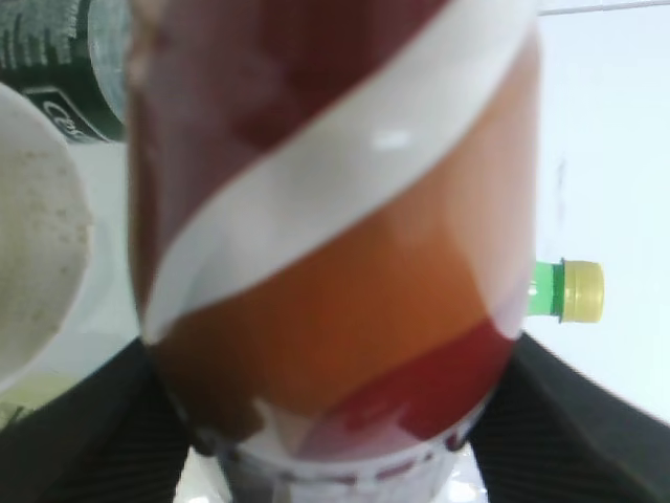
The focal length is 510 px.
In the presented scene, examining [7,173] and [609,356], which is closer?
[7,173]

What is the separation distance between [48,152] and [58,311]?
4.3cm

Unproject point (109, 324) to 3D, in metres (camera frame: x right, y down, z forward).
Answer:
(-0.115, 0.047, 0.261)

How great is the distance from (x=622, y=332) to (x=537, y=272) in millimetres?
206

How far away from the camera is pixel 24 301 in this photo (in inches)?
5.60

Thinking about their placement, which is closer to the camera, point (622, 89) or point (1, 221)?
point (1, 221)

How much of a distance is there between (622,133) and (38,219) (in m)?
0.390

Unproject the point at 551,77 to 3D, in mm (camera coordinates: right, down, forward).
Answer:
(157, -114, 380)

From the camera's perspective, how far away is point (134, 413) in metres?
0.079

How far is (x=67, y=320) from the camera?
0.459 feet

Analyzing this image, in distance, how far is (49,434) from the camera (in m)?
0.069

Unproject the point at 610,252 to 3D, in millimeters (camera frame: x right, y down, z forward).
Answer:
(207, 15, 393)

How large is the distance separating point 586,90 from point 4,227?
1.240 ft

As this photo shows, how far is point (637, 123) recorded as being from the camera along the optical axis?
390 millimetres

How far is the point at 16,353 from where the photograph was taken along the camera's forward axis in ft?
0.425

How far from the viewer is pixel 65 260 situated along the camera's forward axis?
0.146m

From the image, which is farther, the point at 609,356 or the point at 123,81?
the point at 609,356

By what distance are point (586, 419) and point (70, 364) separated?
224 millimetres

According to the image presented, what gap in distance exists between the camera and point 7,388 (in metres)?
0.123

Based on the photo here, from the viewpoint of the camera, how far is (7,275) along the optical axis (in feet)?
0.488

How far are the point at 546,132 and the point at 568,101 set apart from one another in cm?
2.8
